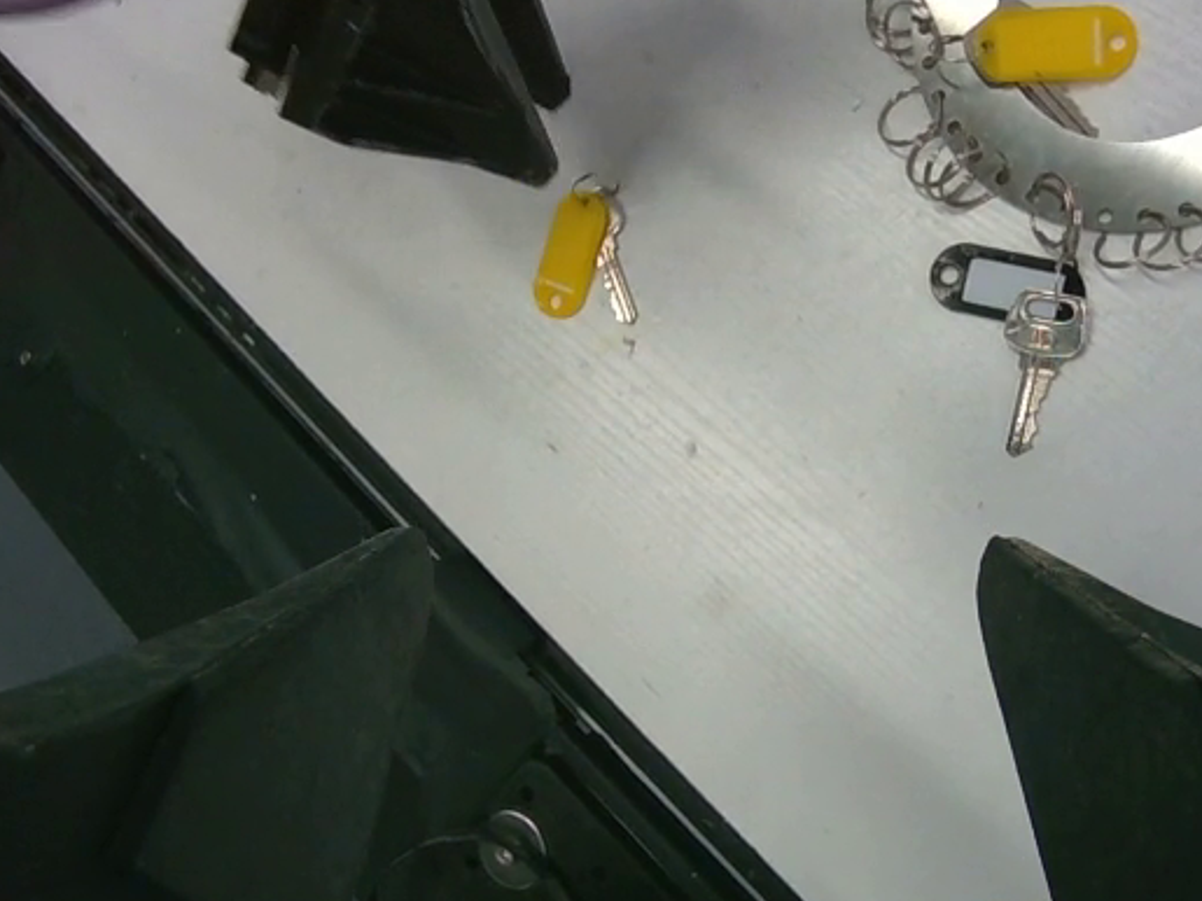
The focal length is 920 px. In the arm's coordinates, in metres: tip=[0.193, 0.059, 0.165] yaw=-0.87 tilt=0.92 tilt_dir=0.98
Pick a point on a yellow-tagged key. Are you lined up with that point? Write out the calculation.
Yellow-tagged key: at (1023, 43)
Where the gripper would land if it went straight down: (883, 499)
Gap right in the picture ~ 0.045 m
Gap up in the picture ~ 0.142 m
Picture right, in the arm's axes = (cos(yaw), sin(yaw)) = (cos(-0.87), sin(-0.87)) = (0.645, -0.764)
Picture up, in the arm's axes = (-sin(yaw), cos(yaw)) = (0.764, 0.645)
Move = gap right * picture right + gap up * picture up = 0.045 * (0.645, -0.764) + 0.142 * (0.764, 0.645) = (0.138, 0.057) m
Target = tip + move = (0.193, 0.059) + (0.138, 0.057) = (0.331, 0.116) m
Distance to move = sqrt(0.138**2 + 0.057**2) = 0.149 m
Lined up (within 0.02 m)? 0.149 >= 0.02, so no
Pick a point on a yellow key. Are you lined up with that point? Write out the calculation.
Yellow key: at (582, 218)
Where the gripper would land if it went straight down: (883, 499)
Gap right in the picture ~ -0.112 m
Gap up in the picture ~ 0.103 m
Picture right, in the arm's axes = (cos(yaw), sin(yaw)) = (cos(-0.87), sin(-0.87)) = (0.645, -0.764)
Picture up, in the arm's axes = (-sin(yaw), cos(yaw)) = (0.764, 0.645)
Move = gap right * picture right + gap up * picture up = -0.112 * (0.645, -0.764) + 0.103 * (0.764, 0.645) = (0.006, 0.152) m
Target = tip + move = (0.193, 0.059) + (0.006, 0.152) = (0.199, 0.211) m
Distance to move = sqrt(0.006**2 + 0.152**2) = 0.152 m
Lined up (within 0.02 m)? 0.152 >= 0.02, so no
